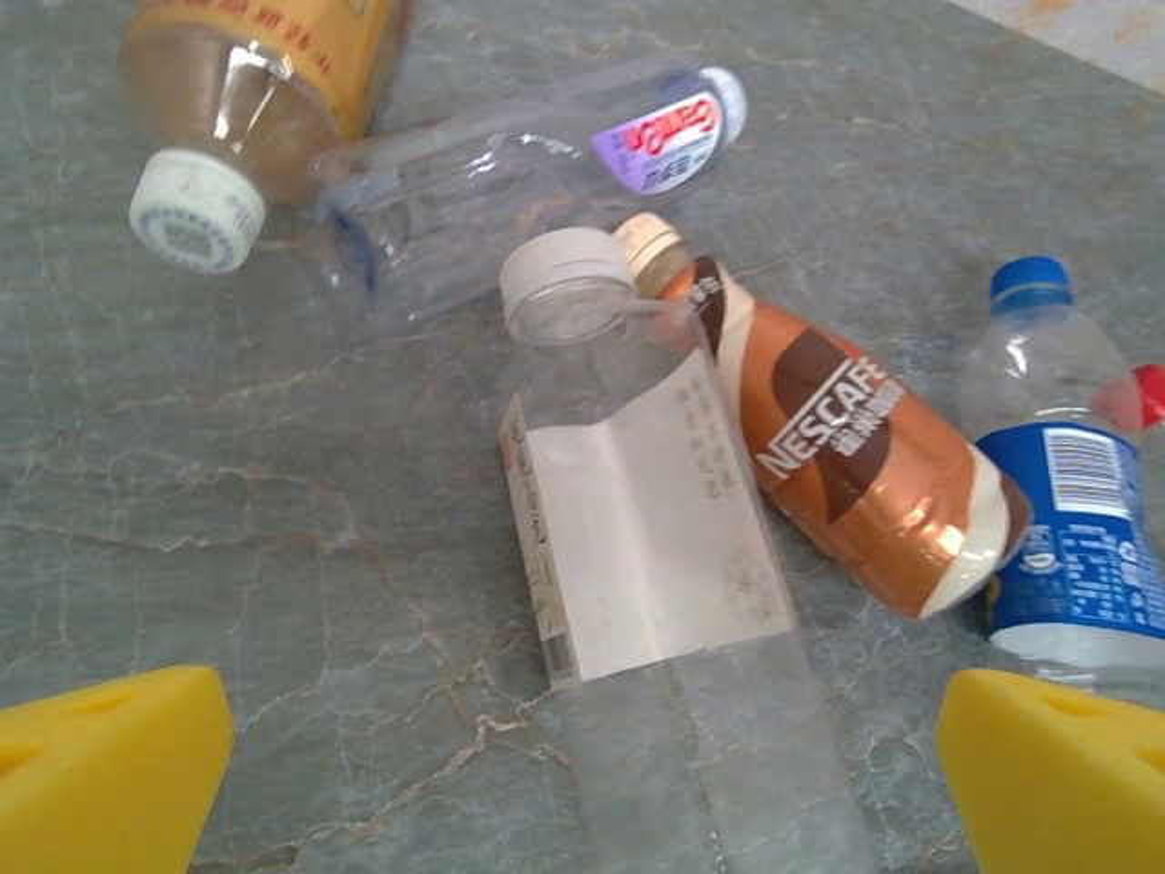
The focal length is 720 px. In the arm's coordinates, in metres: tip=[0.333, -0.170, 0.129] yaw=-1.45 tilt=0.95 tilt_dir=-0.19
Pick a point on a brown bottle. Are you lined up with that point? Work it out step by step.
Brown bottle: at (863, 465)
Going straight down, the gripper lands at: (417, 738)
Offset right in the picture ≈ 0.118 m
Offset up in the picture ≈ 0.075 m
Picture right, in the arm's axes = (cos(yaw), sin(yaw)) = (cos(-1.45), sin(-1.45)) = (0.121, -0.993)
Picture up, in the arm's axes = (-sin(yaw), cos(yaw)) = (0.993, 0.121)
Move = offset right × picture right + offset up × picture up = 0.118 × (0.121, -0.993) + 0.075 × (0.993, 0.121) = (0.089, -0.108) m
New position = tip + move = (0.333, -0.170) + (0.089, -0.108) = (0.422, -0.278) m
Length of the move = √(0.089² + (-0.108)²) = 0.140 m
Lined up (within 0.02 m)? 0.140 ≥ 0.02, so no
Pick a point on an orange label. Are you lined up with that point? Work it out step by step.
Orange label: at (337, 44)
Going straight down, the gripper lands at: (417, 738)
Offset right in the picture ≈ -0.049 m
Offset up in the picture ≈ 0.180 m
Picture right, in the arm's axes = (cos(yaw), sin(yaw)) = (cos(-1.45), sin(-1.45)) = (0.121, -0.993)
Picture up, in the arm's axes = (-sin(yaw), cos(yaw)) = (0.993, 0.121)
Move = offset right × picture right + offset up × picture up = -0.049 × (0.121, -0.993) + 0.180 × (0.993, 0.121) = (0.173, 0.070) m
New position = tip + move = (0.333, -0.170) + (0.173, 0.070) = (0.506, -0.100) m
Length of the move = √(0.173² + 0.070²) = 0.187 m
Lined up (within 0.02 m)? 0.187 ≥ 0.02, so no
